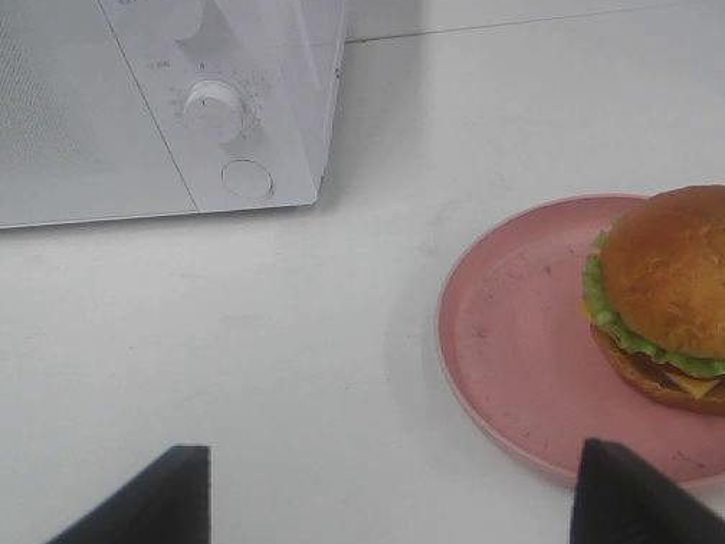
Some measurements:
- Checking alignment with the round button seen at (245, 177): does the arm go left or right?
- From what I can see, left.
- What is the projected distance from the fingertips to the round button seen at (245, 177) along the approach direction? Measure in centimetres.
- Approx. 41.1 centimetres.
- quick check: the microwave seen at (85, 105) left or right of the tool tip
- Left, judging by the image.
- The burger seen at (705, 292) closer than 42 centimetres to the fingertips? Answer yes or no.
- yes
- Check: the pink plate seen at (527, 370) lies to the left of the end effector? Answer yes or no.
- no
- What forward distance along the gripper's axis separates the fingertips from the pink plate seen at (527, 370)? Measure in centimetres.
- Roughly 28.1 centimetres ahead of the tips.
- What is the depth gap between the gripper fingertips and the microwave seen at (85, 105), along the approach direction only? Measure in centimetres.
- About 38.9 centimetres along the axis.
